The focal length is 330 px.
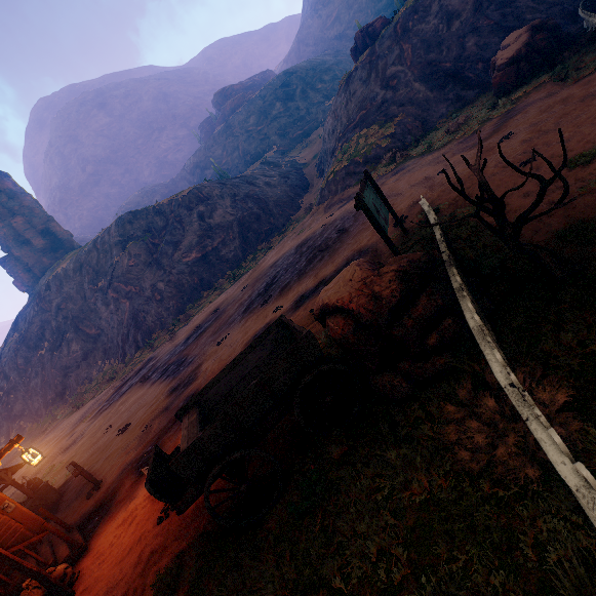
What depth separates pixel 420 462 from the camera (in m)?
3.87

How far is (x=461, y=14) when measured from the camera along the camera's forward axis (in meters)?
22.2

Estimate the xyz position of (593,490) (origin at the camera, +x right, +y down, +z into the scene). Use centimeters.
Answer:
(190, 123, 206)

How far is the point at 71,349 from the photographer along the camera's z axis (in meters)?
38.7

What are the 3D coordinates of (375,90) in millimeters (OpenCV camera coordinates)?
(6605, -17458, 26961)

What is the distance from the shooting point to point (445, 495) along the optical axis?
348 centimetres

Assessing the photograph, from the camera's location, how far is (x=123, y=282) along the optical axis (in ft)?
119

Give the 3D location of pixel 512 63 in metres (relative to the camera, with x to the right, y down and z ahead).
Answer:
(10.24, -11.22, 15.01)

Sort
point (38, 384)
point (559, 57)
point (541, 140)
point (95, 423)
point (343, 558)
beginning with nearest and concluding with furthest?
1. point (343, 558)
2. point (541, 140)
3. point (559, 57)
4. point (95, 423)
5. point (38, 384)

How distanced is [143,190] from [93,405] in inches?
2513

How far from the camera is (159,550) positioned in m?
6.18

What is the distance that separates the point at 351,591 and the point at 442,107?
2641 centimetres

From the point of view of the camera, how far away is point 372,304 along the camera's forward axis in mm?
4711

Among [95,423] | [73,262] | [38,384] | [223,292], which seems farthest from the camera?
[73,262]

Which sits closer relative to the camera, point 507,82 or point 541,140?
point 541,140

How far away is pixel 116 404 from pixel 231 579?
60.4ft

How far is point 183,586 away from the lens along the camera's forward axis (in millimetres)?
5089

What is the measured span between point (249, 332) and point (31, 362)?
1668 inches

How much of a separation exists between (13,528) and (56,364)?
38.0 m

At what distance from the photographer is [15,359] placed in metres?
42.8

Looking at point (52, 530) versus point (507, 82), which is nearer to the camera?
point (52, 530)

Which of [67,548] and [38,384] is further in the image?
[38,384]

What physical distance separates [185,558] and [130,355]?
29810 mm
